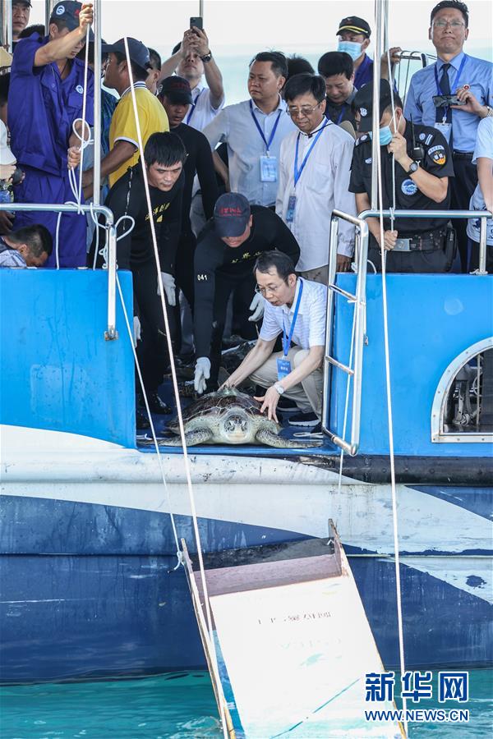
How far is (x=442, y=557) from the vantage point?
9039mm

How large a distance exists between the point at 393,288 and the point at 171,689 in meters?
2.07

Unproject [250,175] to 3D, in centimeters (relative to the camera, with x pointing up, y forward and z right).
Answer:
(119, 1242, 2)

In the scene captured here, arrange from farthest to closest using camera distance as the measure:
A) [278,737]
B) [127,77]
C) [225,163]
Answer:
[225,163]
[127,77]
[278,737]

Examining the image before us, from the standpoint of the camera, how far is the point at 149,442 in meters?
9.09

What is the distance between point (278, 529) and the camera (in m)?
8.92

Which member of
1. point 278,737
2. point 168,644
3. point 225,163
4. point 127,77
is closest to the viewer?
point 278,737

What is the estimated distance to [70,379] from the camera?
879 centimetres

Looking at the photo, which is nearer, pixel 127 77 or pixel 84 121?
pixel 84 121

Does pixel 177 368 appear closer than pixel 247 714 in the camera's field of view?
No

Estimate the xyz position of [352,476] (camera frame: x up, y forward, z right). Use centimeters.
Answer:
(-47, 885, 46)

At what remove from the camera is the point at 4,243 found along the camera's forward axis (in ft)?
32.5

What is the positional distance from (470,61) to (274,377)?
2429mm

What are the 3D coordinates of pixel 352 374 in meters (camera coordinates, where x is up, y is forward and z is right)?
(-0.02, 8.56, 0.45)

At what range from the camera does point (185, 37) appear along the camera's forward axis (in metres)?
13.4

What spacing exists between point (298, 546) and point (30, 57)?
2856 millimetres

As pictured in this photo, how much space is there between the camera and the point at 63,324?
8742 millimetres

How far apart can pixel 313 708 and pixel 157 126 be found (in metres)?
4.13

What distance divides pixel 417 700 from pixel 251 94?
464cm

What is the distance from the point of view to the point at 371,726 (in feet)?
25.8

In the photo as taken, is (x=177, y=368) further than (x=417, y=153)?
Yes

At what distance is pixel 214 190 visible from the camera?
12281 millimetres

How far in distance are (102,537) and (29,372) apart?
2.58 feet
